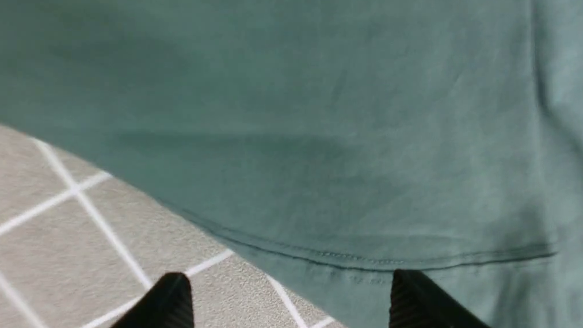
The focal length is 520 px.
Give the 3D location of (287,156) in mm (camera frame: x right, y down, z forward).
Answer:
(-1, -3, 184)

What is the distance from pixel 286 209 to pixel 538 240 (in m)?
0.108

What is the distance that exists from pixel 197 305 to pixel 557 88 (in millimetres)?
160

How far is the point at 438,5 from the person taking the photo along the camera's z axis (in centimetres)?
18.1

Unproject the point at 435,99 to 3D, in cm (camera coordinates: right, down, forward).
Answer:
(5.2, -2.3, 19.1)

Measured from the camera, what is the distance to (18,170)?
0.176 meters

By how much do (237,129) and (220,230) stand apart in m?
0.037

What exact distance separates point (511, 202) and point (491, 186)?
0.012 meters

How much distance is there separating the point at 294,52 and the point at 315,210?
0.190ft

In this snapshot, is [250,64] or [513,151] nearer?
[250,64]

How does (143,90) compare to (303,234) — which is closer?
(143,90)

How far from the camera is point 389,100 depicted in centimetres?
18.8

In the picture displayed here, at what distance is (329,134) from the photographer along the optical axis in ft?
0.611

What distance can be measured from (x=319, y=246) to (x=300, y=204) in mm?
20

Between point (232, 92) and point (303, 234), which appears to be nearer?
point (232, 92)

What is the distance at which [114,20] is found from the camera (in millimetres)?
160

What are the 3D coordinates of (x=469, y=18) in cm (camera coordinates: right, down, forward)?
(6.1, -5.0, 18.4)

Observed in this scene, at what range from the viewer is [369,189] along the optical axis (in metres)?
0.196

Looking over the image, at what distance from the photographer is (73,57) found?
15.9 centimetres

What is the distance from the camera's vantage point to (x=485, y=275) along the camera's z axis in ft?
0.718

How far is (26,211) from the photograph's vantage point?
0.180m
